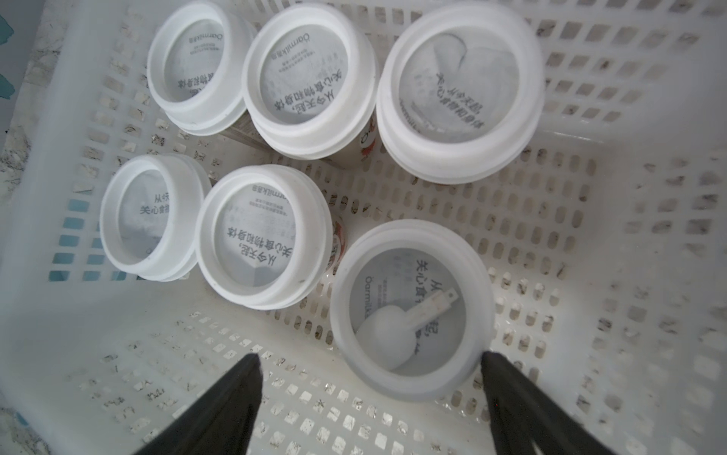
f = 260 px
(1) If the gripper moved left, as seen from its wrist camera, would that carry it toward the white-rimmed cup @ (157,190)?
[a] yes [b] no
Solution: [a]
(2) Which side of the frame, left or right, holds the white-rimmed cup?
[a] right [b] left
Solution: [b]
